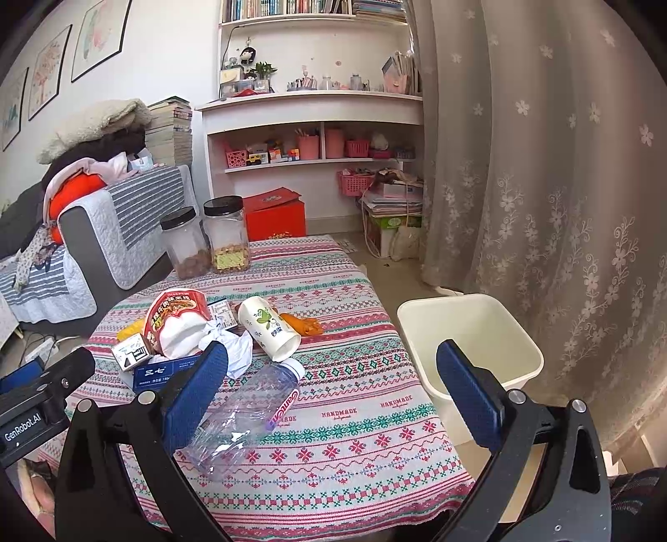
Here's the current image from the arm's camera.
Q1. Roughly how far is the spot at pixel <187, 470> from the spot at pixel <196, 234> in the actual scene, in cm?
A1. 48.9 cm

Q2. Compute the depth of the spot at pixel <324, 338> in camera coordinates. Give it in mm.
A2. 387 mm

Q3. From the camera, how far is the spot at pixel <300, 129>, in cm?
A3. 111.1 cm

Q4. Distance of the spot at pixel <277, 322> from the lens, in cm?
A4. 33.5 cm

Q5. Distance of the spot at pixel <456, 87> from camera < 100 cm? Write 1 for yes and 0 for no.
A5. 1

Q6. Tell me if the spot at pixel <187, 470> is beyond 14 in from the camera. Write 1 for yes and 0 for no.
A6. 0

